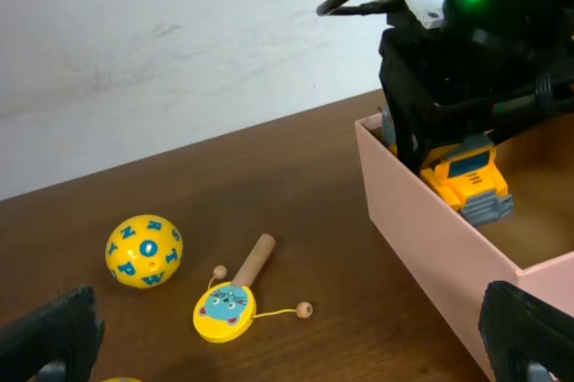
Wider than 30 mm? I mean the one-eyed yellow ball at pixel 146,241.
yes
